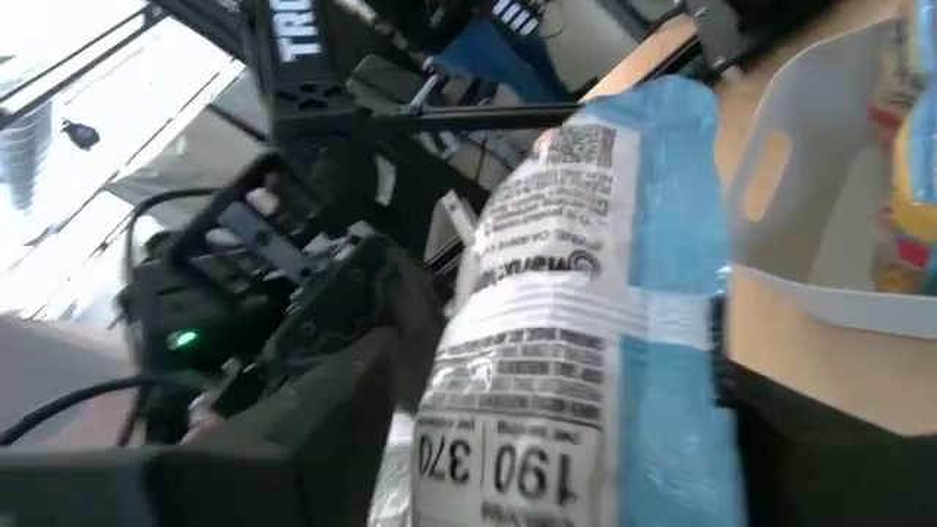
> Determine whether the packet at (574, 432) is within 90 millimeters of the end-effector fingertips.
Yes.
